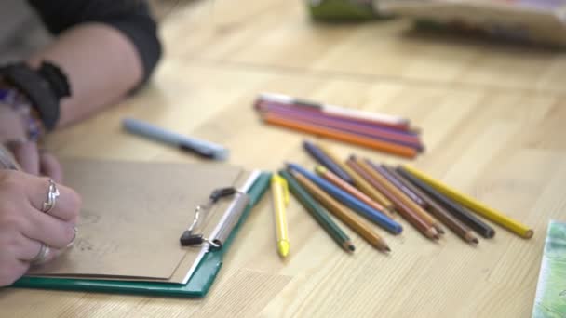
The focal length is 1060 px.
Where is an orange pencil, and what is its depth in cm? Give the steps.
Position in the image: (340, 135)
Opposite edges: (263, 116), (416, 153)
Size in the image = sqrt((416 - 263)^2 + (153 - 116)^2) = 157 px
Actual size ≈ 17.0 cm
Depth = focal length * actual size / size in the image = 1060 * 17.0 / 157 = 114.8 cm
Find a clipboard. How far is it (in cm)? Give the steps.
Position in the image: (160, 288)
Opposite edges: (11, 286), (268, 184)
Size in the image = sqrt((268 - 11)^2 + (286 - 184)^2) = 277 px
Actual size ≈ 24.6 cm
Depth = focal length * actual size / size in the image = 1060 * 24.6 / 277 = 94.1 cm
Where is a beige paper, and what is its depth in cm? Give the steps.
Position in the image: (136, 218)
Opposite edges: (30, 273), (236, 167)
Size in the image = sqrt((236 - 30)^2 + (273 - 167)^2) = 232 px
Actual size ≈ 22.4 cm
Depth = focal length * actual size / size in the image = 1060 * 22.4 / 232 = 102.3 cm
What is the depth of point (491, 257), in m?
0.943
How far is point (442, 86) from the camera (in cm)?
126.8
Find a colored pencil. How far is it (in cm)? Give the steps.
Position in the image: (345, 126)
Opposite edges: (262, 108), (422, 143)
Size in the image = sqrt((422 - 262)^2 + (143 - 108)^2) = 164 px
Actual size ≈ 18.0 cm
Depth = focal length * actual size / size in the image = 1060 * 18.0 / 164 = 116.3 cm
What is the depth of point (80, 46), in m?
1.255
